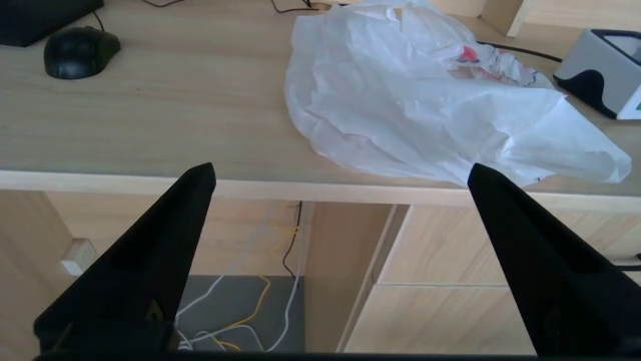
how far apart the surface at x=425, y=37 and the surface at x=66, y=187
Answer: 388 mm
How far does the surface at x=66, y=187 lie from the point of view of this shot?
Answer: 262 mm
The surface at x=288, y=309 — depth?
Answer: 1158 mm
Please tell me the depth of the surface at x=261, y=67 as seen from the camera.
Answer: 403 mm
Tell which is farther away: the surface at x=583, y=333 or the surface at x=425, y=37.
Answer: The surface at x=425, y=37
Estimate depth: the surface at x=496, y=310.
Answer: 455 mm
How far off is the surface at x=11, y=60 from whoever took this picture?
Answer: 357 mm
